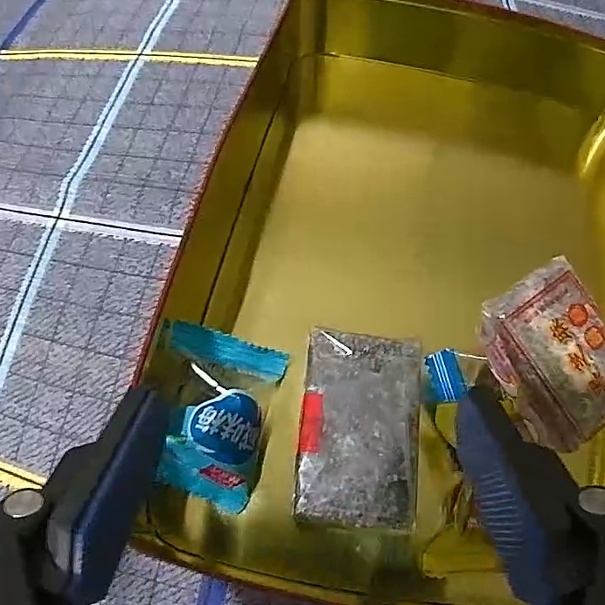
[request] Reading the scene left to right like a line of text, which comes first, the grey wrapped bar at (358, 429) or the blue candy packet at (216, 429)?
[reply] the blue candy packet
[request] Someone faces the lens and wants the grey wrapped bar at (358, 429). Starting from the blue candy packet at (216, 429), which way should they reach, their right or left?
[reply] left
